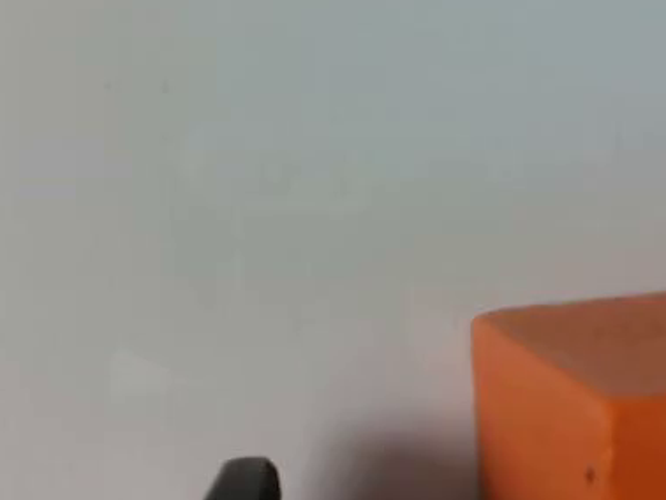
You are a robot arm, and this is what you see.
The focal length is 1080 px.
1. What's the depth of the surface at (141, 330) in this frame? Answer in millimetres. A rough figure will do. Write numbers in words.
One hundred forty-seven millimetres.
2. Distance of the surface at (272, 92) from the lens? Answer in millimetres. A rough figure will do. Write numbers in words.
One hundred forty-seven millimetres.
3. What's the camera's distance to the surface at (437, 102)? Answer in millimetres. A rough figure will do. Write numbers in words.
One hundred fifty millimetres.
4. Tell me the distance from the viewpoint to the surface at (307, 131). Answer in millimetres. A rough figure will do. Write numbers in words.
One hundred forty-eight millimetres.
